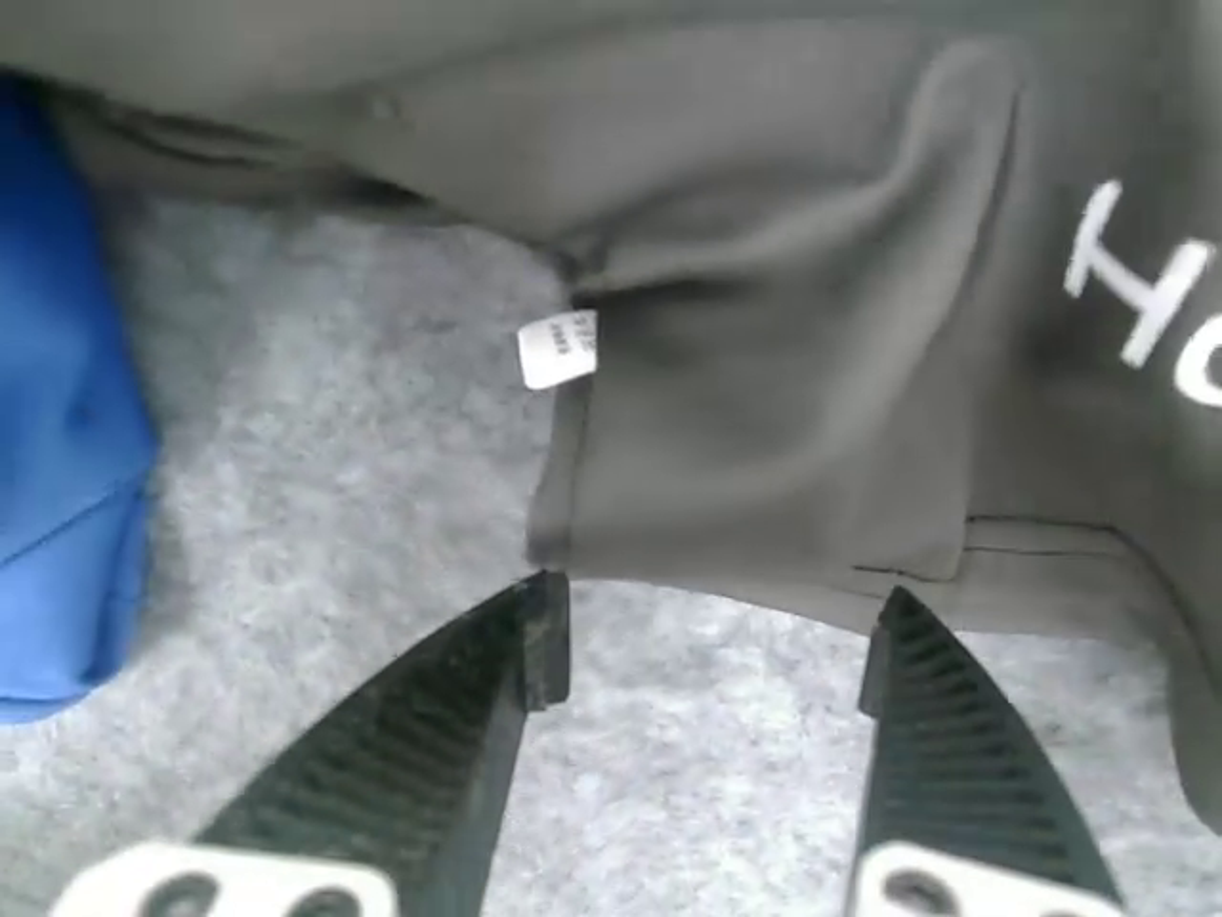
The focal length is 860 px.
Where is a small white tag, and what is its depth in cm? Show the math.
Location: (558, 348)
Opposite edges: (520, 355), (596, 344)
Size in the image = √((596 − 520)² + (355 − 344)²) = 77 px
Real size ≈ 1.3 cm
Distance from the camera = focal length × real size ÷ size in the image = 860 × 1.3 ÷ 77 = 14.5 cm
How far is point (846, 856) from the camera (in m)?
0.19
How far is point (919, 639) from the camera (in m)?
0.12
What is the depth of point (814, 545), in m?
0.16
